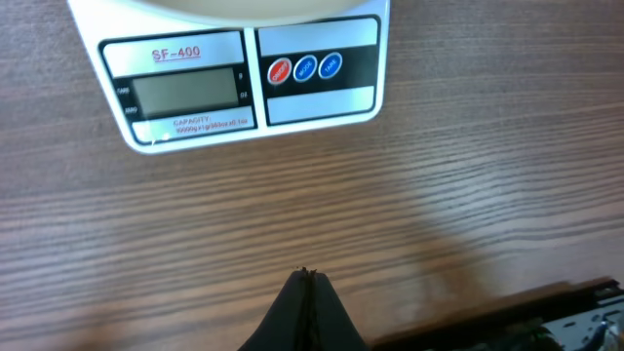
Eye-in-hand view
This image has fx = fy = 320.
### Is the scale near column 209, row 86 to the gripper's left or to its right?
Left

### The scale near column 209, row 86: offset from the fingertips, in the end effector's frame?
5.4 cm to the left; 4.1 cm up; 10.1 cm forward

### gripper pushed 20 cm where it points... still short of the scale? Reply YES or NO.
NO

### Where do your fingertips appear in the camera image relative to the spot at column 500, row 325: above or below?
Above

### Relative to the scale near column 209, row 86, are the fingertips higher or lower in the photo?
Lower

